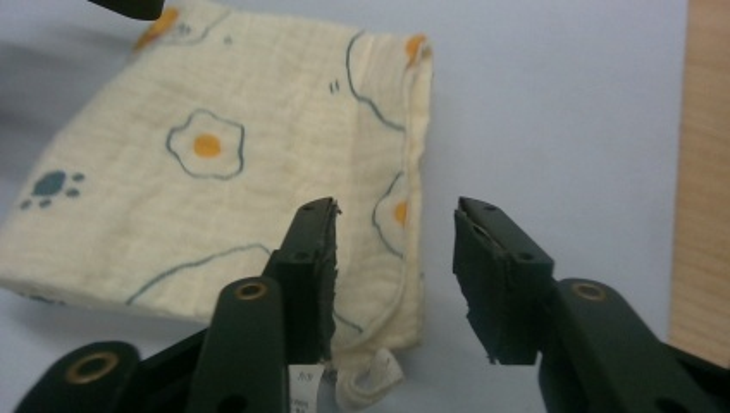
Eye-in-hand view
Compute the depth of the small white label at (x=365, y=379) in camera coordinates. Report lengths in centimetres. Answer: 11.1 centimetres
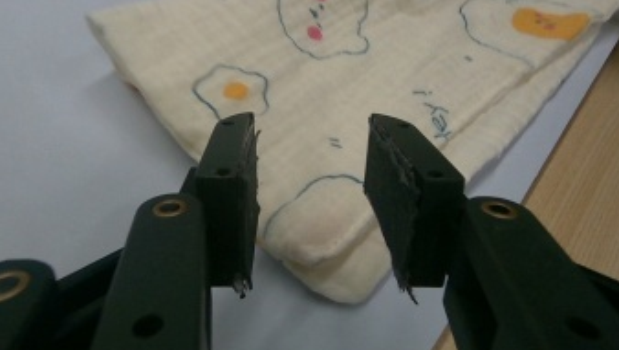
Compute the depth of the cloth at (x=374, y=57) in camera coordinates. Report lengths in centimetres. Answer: 19.4 centimetres
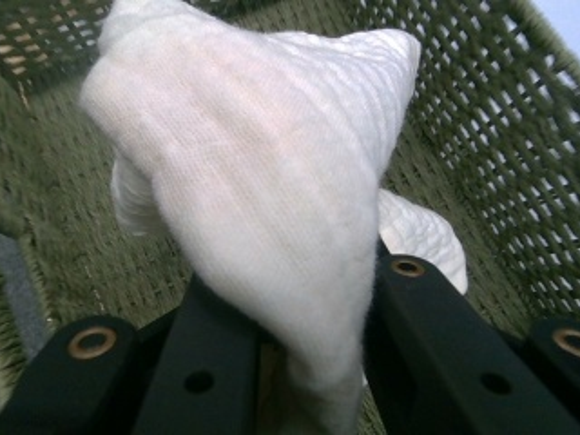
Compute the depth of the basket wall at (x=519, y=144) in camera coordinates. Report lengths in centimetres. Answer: 21.4 centimetres
